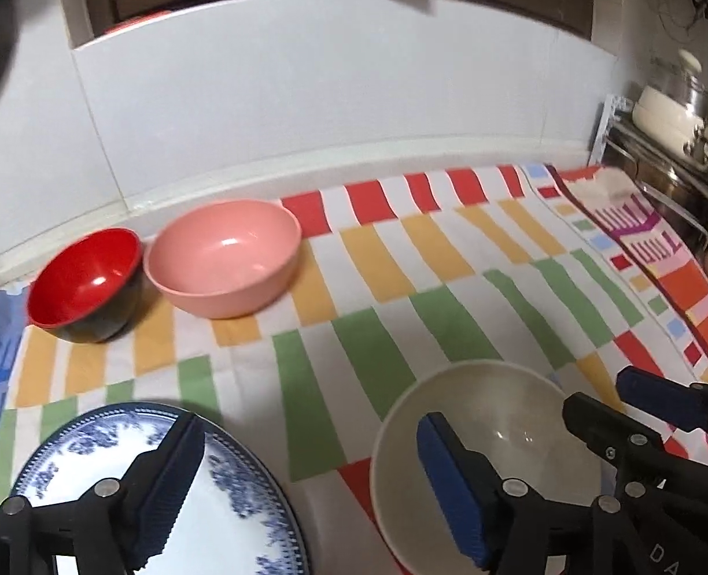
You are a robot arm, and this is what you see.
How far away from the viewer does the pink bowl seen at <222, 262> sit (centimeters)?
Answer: 29.9
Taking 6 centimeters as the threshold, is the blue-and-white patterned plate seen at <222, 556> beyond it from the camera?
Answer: yes
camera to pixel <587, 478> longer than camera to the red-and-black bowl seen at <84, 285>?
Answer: no
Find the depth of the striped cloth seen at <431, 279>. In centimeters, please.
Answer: 30.6
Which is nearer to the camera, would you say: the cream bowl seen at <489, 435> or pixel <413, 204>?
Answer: cream bowl seen at <489, 435>
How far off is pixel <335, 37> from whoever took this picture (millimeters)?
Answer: 292
